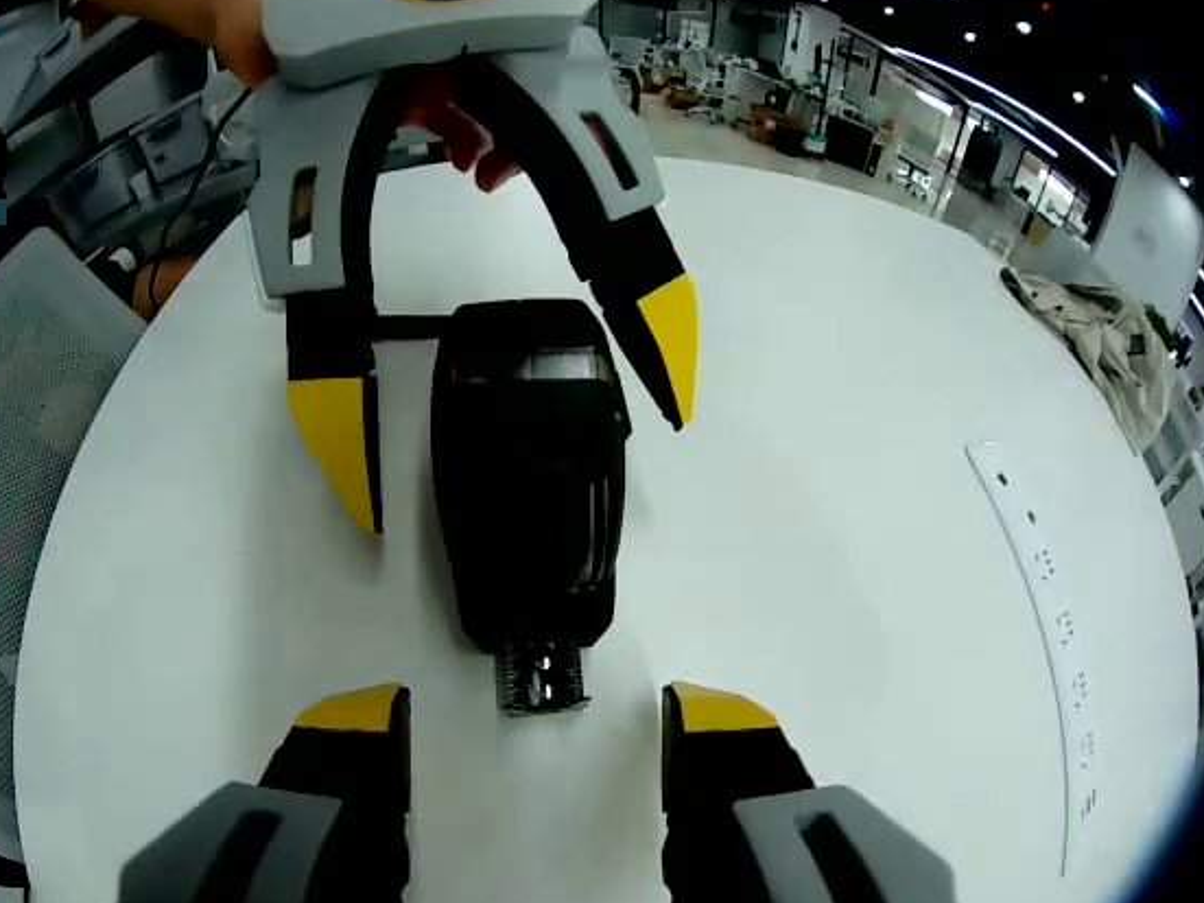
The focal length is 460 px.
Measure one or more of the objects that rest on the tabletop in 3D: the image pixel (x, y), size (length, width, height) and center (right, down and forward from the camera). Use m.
black electronic device: [532, 423], [0.087, 0.041, 0.084], [-0.019, 0.022, 0.119] m

